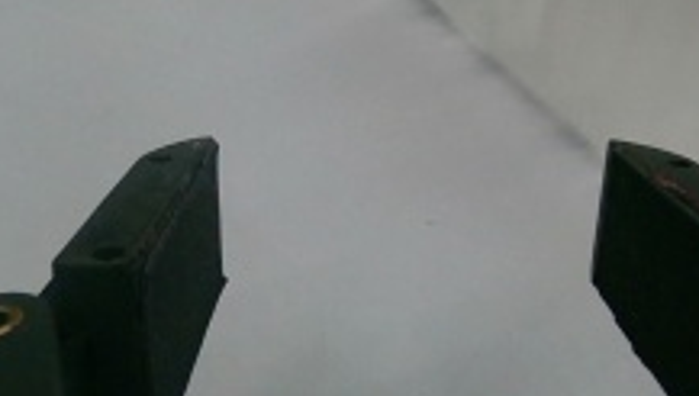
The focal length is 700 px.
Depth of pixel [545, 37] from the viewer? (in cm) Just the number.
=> 21.4
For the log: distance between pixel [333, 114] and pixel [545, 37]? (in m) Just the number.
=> 0.071
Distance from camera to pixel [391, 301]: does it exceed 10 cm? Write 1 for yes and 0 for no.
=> 1
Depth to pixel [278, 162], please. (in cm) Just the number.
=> 21.4
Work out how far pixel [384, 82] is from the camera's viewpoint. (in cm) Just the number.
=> 24.0
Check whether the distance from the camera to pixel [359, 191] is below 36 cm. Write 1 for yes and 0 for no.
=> 1
